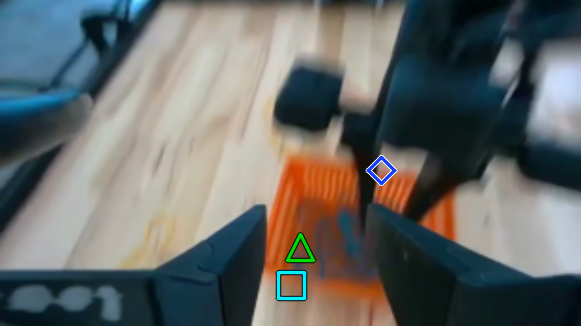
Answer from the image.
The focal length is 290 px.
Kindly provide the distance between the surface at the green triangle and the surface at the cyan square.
3.7 cm
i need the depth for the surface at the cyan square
27.9 cm
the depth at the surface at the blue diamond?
27.6 cm
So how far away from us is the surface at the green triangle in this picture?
29.3 cm
